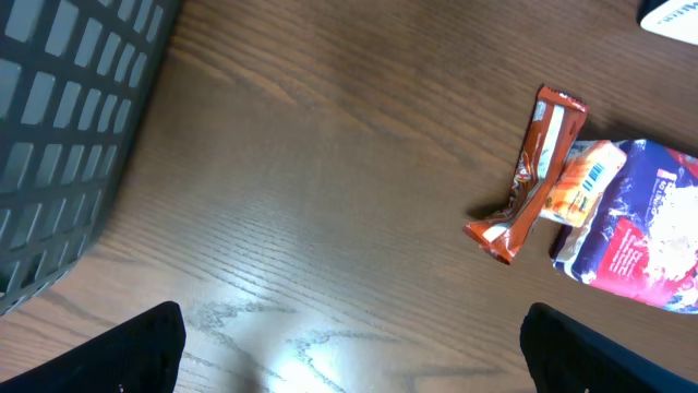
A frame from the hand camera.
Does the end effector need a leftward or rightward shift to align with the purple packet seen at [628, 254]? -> Right.
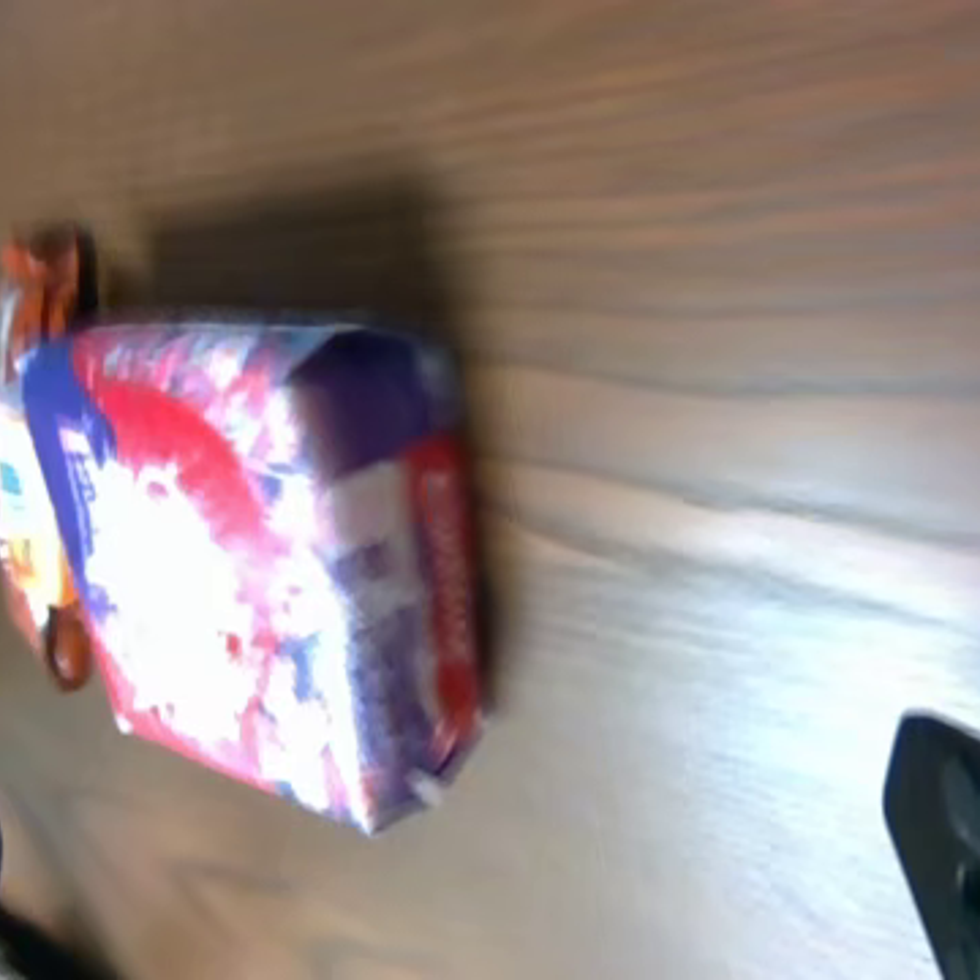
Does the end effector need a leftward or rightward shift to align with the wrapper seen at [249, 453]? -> Left.
